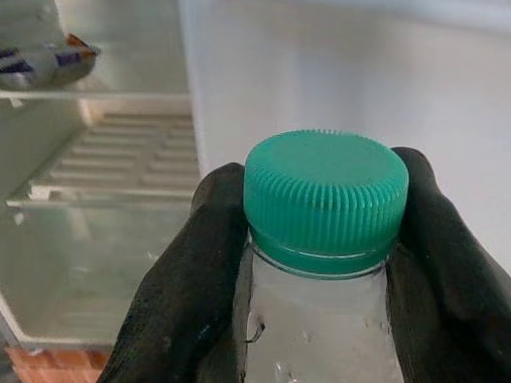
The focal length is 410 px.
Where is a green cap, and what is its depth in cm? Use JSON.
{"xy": [325, 198], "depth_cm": 6.5}
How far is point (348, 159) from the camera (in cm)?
7.6
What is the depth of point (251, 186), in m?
0.073
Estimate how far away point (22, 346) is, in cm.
66.8
